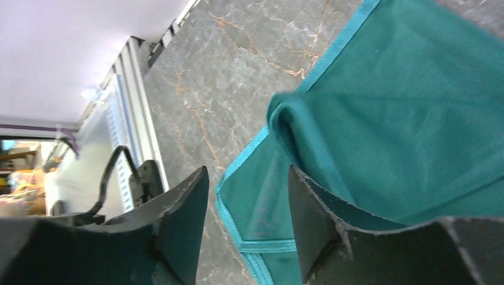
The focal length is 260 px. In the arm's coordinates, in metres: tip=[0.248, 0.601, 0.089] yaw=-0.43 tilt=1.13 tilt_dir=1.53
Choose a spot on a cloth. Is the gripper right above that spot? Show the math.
Cloth: pixel (386, 124)
Going straight down, the gripper lands at: (305, 171)
Offset right in the picture ≈ 0.061 m
Offset up in the picture ≈ 0.031 m
Picture right, in the arm's axes = (cos(yaw), sin(yaw)) = (cos(-0.43), sin(-0.43)) = (0.909, -0.417)
Picture up, in the arm's axes = (-sin(yaw), cos(yaw)) = (0.417, 0.909)
Move = offset right × picture right + offset up × picture up = 0.061 × (0.909, -0.417) + 0.031 × (0.417, 0.909) = (0.068, 0.003) m
Target = tip + move = (0.248, 0.601) + (0.068, 0.003) = (0.316, 0.604) m
Length of the move = √(0.068² + 0.003²) = 0.068 m
Lined up (within 0.02 m)? 0.068 ≥ 0.02, so no
